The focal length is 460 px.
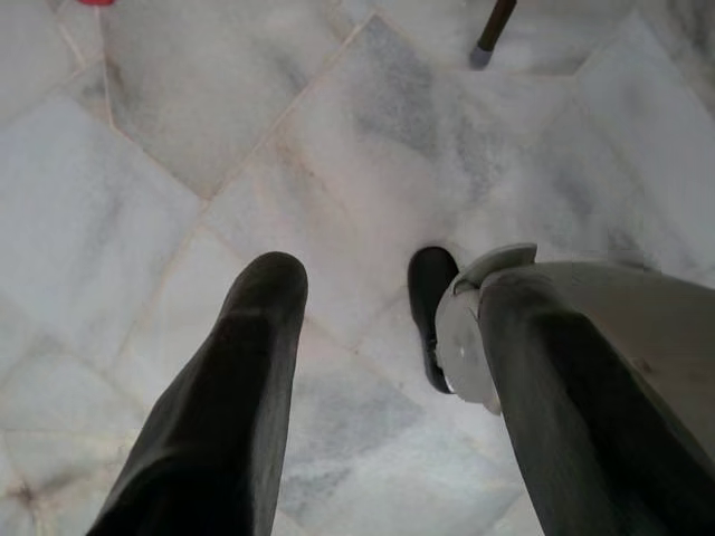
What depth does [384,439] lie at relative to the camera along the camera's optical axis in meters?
0.630

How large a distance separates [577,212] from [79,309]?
69.7 cm

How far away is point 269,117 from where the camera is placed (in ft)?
1.999

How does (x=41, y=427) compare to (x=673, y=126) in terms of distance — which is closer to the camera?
(x=673, y=126)

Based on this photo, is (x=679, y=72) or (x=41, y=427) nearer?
(x=679, y=72)

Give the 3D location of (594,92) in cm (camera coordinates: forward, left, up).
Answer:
(59.5, -31.3, 23.3)

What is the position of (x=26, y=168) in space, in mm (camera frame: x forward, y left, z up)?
(628, 459, 139)

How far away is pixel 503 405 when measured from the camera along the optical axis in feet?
0.304

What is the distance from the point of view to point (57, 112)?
621 mm

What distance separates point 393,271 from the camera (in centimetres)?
61.8

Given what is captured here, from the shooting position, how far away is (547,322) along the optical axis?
0.076m

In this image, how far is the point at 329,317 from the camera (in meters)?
0.624

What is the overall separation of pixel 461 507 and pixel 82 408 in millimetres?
555

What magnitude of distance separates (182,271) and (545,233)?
0.497 m

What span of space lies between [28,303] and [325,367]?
42.9cm

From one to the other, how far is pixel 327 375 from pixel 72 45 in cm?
56.7

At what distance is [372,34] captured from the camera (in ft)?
1.960

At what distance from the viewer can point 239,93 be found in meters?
0.608

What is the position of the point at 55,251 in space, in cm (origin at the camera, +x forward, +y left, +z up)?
(63.4, 42.2, 2.3)

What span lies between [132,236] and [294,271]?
1.986 feet
